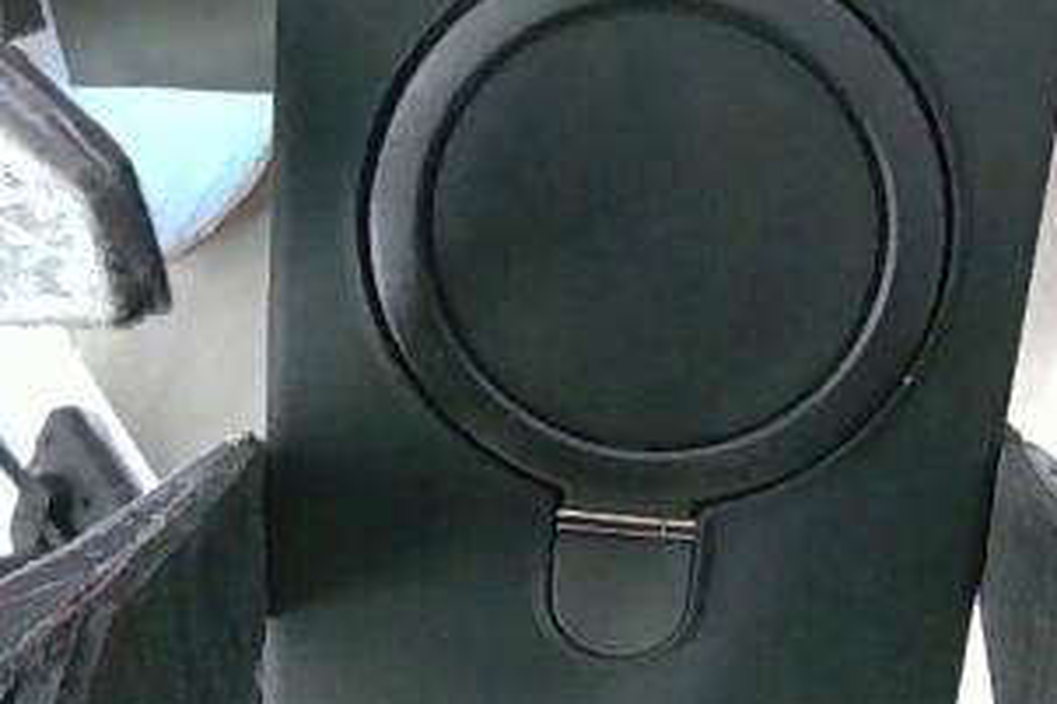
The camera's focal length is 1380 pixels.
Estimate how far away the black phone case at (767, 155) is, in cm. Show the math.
True size ≈ 7.2 cm
Edges: (279, 140), (1049, 164)
Size in the image = sqrt((1049 - 279)^2 + (164 - 140)^2) = 770 px
Distance from the camera = focal length * true size / size in the image = 1380 * 7.2 / 770 = 12.9 cm
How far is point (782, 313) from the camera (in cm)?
13.0
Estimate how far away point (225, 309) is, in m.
0.484
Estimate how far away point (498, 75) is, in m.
0.125
